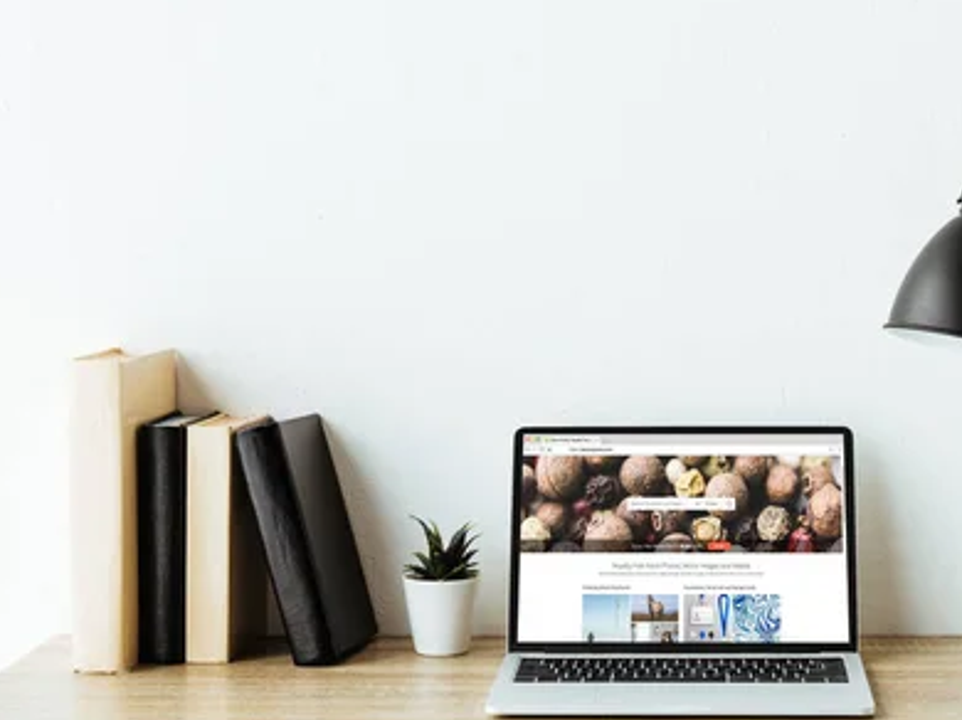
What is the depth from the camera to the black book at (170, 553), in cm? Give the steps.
Opposite edges: (172, 414), (153, 663)
Physical span parallel to the image plane ≈ 23.9 cm
Apparent span = √((172 - 153)² + (663 - 414)²) = 250 px
Focal length ≈ 1690 px
Distance = focal length × physical span / apparent span = 1690 × 23.9 / 250 = 161.6 cm
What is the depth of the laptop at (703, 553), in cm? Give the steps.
Opposite edges: (509, 571), (858, 571)
Physical span parallel to the image plane ≈ 33.8 cm
Apparent span = 858 - 509 = 349 px
Distance = focal length × physical span / apparent span = 1690 × 33.8 / 349 = 163.7 cm
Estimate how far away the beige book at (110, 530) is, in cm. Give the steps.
Opposite edges: (122, 349), (122, 670)
Physical span parallel to the image plane ≈ 29.9 cm
Apparent span = 670 - 349 = 321 px
Distance = focal length × physical span / apparent span = 1690 × 29.9 / 321 = 157.4 cm
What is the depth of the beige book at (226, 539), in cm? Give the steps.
Opposite edges: (228, 415), (225, 663)
Physical span parallel to the image plane ≈ 23.5 cm
Apparent span = √((228 - 225)² + (663 - 415)²) = 248 px
Distance = focal length × physical span / apparent span = 1690 × 23.5 / 248 = 160.1 cm
